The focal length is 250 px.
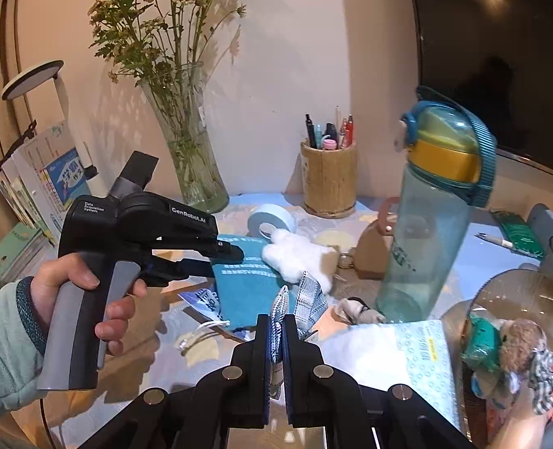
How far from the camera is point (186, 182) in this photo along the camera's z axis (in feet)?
1.468

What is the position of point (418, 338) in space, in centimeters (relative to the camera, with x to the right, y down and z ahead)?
(11.6, 8.8, 16.5)

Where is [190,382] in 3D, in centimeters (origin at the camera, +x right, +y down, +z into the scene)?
(-8.8, 15.8, 21.0)

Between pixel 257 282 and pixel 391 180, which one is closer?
pixel 257 282

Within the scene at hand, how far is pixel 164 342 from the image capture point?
0.822 feet

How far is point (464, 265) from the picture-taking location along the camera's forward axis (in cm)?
29.3

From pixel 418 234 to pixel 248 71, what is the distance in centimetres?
37.5

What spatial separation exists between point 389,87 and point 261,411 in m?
0.438

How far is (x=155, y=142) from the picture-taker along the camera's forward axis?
50.0cm

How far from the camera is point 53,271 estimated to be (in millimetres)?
120

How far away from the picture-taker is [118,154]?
21.04 inches

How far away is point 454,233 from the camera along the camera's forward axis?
0.148 metres

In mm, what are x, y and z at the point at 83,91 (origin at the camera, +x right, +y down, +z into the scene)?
(-483, -363, 438)

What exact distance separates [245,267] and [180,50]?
0.341m

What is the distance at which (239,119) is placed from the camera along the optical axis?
0.434 metres

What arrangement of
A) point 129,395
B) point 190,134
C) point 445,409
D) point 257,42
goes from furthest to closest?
point 190,134, point 257,42, point 129,395, point 445,409

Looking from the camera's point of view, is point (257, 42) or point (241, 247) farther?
point (257, 42)

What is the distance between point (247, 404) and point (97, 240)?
14.3 centimetres

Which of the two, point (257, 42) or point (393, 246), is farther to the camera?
point (257, 42)

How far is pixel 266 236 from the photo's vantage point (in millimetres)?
352

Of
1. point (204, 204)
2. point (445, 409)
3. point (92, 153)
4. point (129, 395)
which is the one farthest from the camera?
point (92, 153)

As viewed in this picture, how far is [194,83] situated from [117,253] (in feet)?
1.072

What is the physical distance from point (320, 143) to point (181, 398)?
367mm
